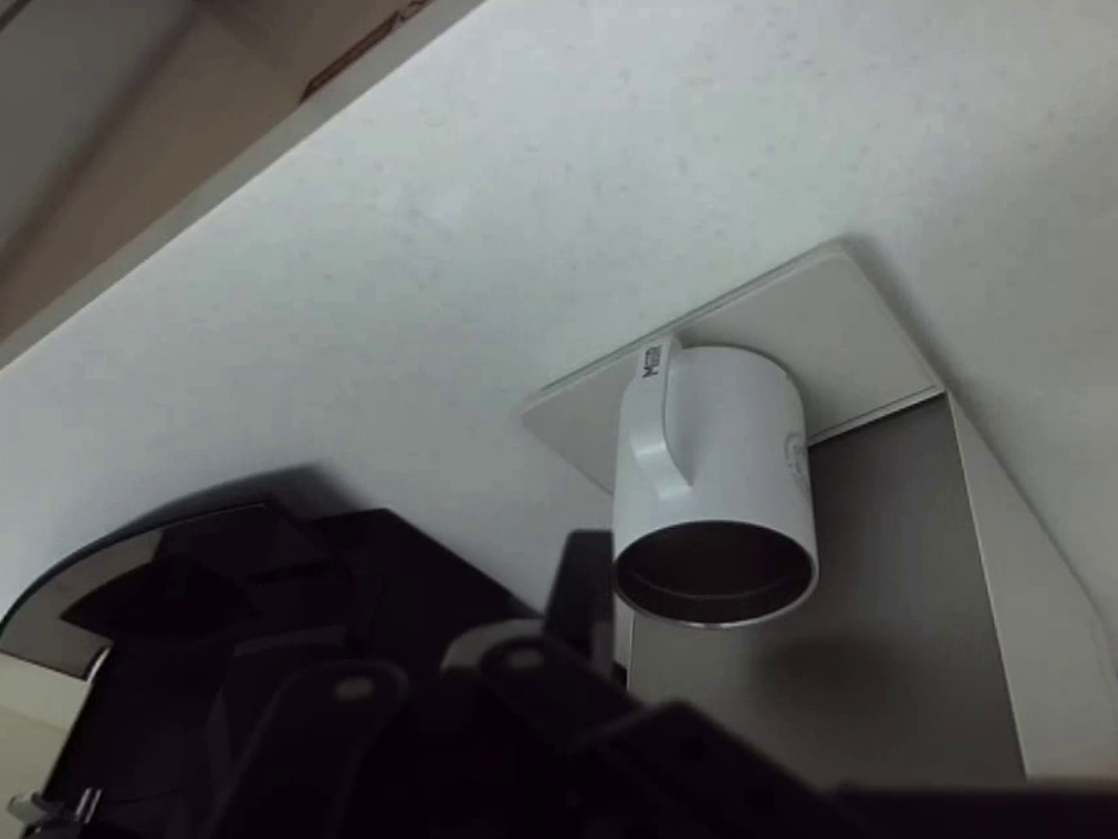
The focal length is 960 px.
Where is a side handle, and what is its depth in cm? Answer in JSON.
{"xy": [644, 435], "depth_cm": 35.6}
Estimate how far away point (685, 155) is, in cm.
37.6
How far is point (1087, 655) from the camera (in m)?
0.515
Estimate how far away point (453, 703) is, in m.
0.114
